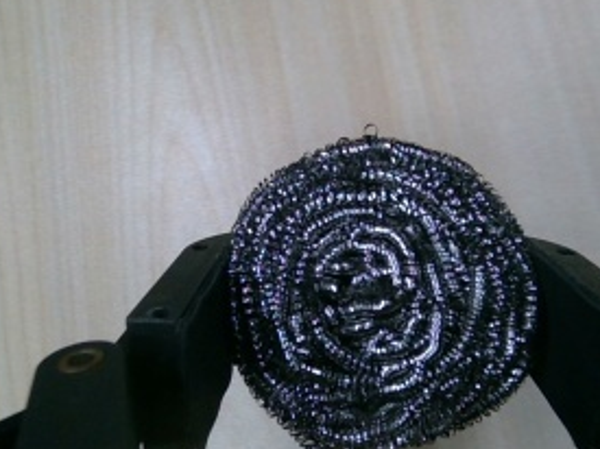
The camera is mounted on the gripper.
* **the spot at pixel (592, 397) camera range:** 2.5 in
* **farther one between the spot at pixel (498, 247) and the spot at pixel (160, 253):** the spot at pixel (160, 253)
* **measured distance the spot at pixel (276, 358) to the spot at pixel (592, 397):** 1.8 in
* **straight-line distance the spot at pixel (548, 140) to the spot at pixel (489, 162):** 0.7 in
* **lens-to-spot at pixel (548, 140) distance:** 5.3 in
